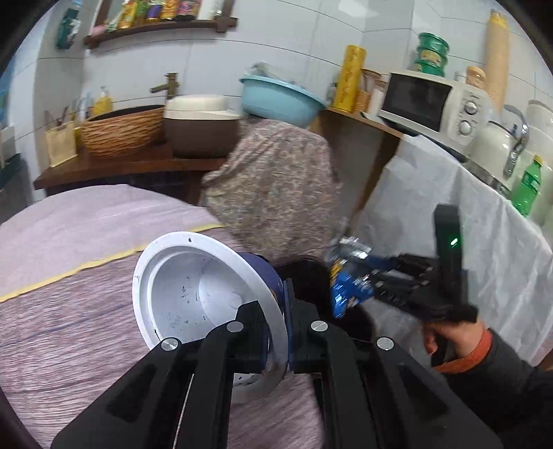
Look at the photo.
Would the cup seen at (207, 286) be farther from the viewpoint than the point at (401, 217)? Answer yes or no.
Answer: No
What is the distance between the camera and the point at (439, 158)?
Answer: 0.427 metres from the camera.
distance from the point at (401, 217) to the cup seen at (207, 286)?
Answer: Roughly 0.567 metres in a straight line.
Is the point at (300, 136) located more distant from the camera compared to the point at (435, 160)? Answer yes or no.
Answer: Yes
At what distance from the camera does the point at (440, 269) appear?
Answer: About 0.144 metres from the camera.
i need the depth for the point at (429, 223)
Answer: Approximately 0.460 metres.
